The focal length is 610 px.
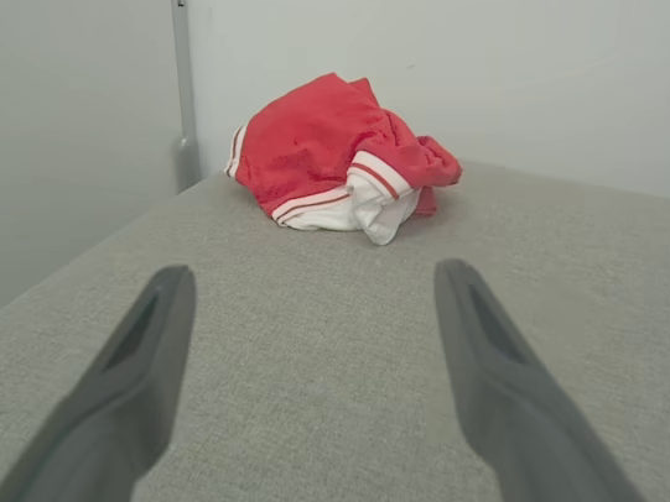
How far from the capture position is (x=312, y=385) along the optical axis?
30.0cm

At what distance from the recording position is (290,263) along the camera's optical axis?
1.287 feet

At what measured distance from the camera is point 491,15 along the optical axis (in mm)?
692

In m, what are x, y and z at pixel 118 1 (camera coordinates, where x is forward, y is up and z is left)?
(0.734, 0.305, 0.265)

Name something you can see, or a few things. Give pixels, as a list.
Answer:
- garment (335, 156)

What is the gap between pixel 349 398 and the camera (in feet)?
0.958

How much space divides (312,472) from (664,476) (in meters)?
0.148

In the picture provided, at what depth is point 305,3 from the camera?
2.558 ft

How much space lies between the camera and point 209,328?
33.8 cm

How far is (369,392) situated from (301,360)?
41 mm

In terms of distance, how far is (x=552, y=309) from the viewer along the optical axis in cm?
34.6

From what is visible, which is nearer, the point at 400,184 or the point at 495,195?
the point at 400,184

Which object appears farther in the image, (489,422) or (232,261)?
(232,261)

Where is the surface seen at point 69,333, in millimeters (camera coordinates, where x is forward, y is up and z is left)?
(342, -46, 149)

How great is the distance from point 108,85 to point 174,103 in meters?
0.136

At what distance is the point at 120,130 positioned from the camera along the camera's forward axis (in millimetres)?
791

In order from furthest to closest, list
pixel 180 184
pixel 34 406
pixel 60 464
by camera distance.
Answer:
1. pixel 180 184
2. pixel 34 406
3. pixel 60 464

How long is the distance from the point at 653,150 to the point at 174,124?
639 millimetres
